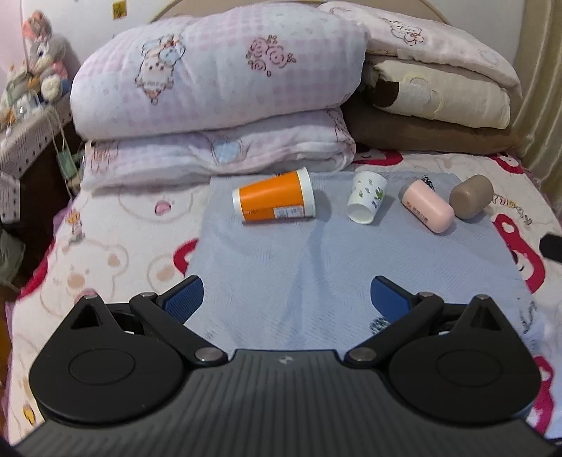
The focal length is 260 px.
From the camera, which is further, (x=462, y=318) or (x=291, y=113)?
(x=291, y=113)

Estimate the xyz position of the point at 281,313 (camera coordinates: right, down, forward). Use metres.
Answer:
(-0.005, 0.137, 0.355)

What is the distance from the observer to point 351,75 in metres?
0.439

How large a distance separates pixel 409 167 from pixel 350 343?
0.482 meters

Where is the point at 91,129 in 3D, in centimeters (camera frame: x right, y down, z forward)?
(-40.3, -18.2, 41.5)

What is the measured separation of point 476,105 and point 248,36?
62.1cm

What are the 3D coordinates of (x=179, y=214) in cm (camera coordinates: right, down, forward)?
(-22.0, -0.6, 52.0)

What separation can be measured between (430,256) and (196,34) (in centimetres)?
59.8

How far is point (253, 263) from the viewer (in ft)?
1.376

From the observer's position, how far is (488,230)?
445 millimetres

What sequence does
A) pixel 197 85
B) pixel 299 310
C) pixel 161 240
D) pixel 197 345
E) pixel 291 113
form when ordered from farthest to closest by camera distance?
1. pixel 291 113
2. pixel 161 240
3. pixel 197 85
4. pixel 299 310
5. pixel 197 345

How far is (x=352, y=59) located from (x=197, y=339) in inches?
19.77

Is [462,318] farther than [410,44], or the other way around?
[410,44]

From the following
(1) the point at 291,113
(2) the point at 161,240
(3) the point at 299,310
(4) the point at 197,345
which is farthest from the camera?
(1) the point at 291,113

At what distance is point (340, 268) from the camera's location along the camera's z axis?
40.8 centimetres

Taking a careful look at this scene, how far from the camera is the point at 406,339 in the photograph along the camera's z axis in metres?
0.065

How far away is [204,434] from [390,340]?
0.055 metres

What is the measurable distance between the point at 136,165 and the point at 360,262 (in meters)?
0.480

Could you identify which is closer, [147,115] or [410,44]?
[147,115]

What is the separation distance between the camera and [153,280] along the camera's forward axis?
1.340 ft

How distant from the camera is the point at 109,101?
1.271 feet

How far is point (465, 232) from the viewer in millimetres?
447

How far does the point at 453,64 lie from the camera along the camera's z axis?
49.8cm
